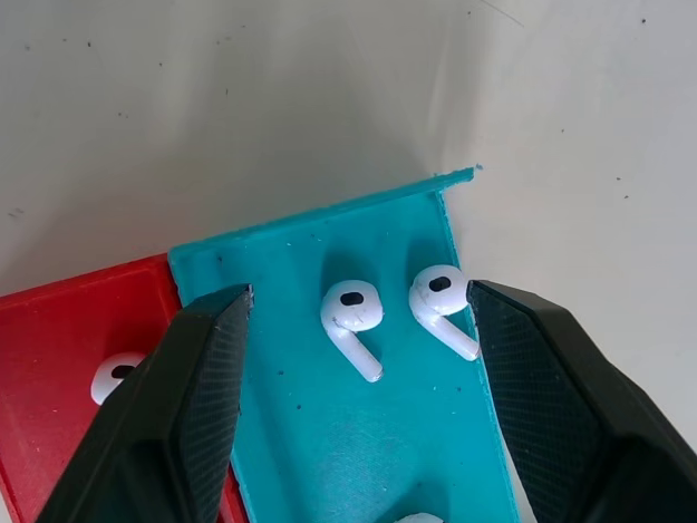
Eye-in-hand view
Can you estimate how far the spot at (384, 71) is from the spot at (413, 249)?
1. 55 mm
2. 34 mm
1
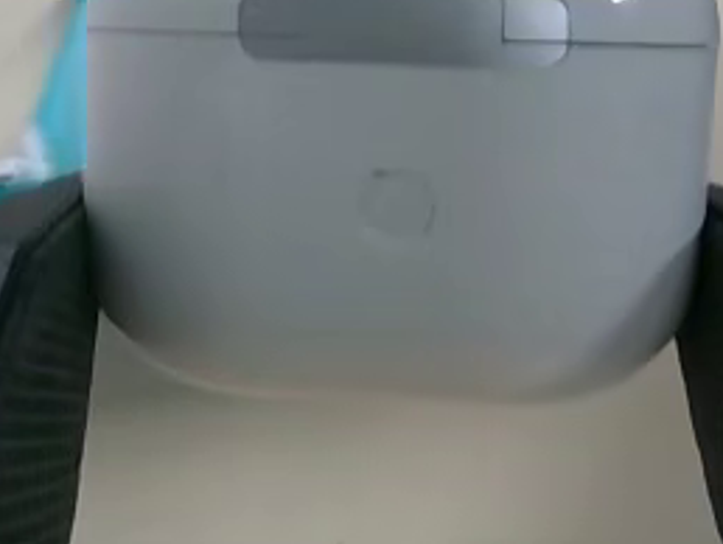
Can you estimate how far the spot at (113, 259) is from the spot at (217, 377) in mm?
14 mm
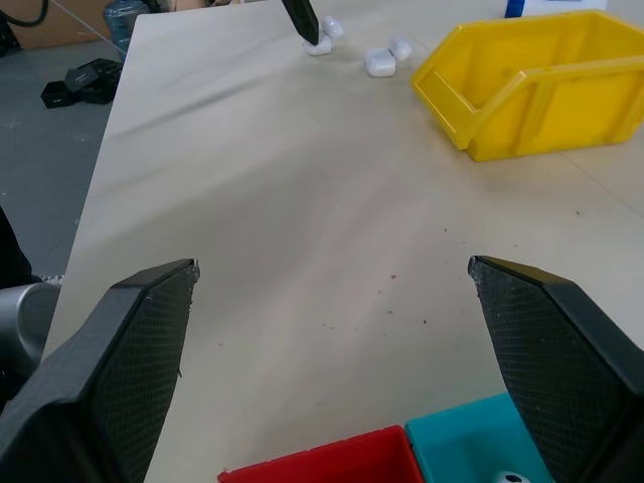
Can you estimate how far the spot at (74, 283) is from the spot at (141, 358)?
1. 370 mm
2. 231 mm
2
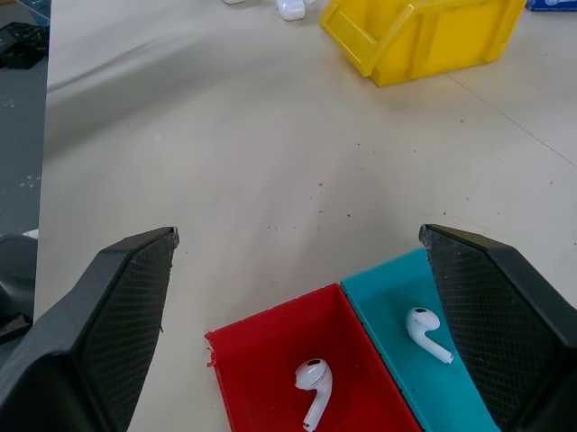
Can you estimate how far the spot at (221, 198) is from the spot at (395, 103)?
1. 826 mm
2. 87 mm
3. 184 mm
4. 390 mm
3
